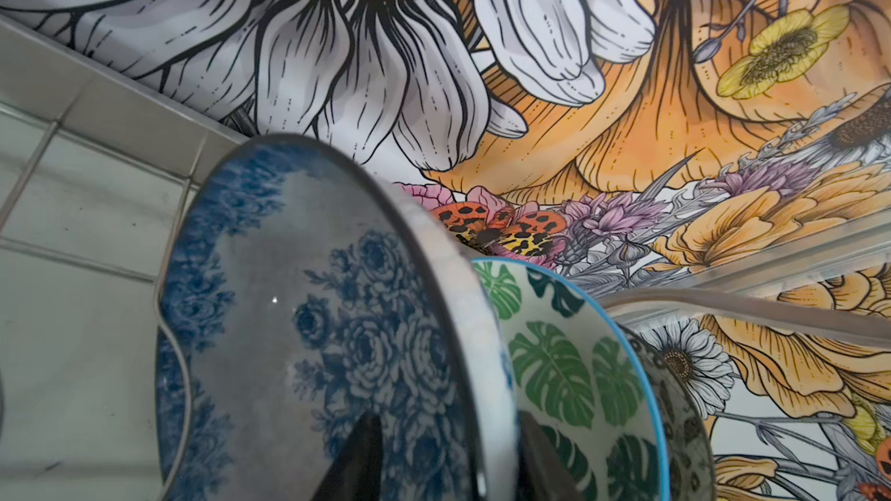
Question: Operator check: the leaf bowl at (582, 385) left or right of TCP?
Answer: right

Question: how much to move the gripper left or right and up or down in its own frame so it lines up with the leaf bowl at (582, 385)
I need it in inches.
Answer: You'd move 2.2 inches to the right and 1.5 inches down.

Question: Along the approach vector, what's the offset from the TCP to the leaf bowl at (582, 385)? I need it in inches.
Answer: About 1.8 inches, forward only.

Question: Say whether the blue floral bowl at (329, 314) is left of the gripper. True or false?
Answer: True.

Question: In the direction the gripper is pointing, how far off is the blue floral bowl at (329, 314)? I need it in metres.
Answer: 0.045 metres in the pointing direction.

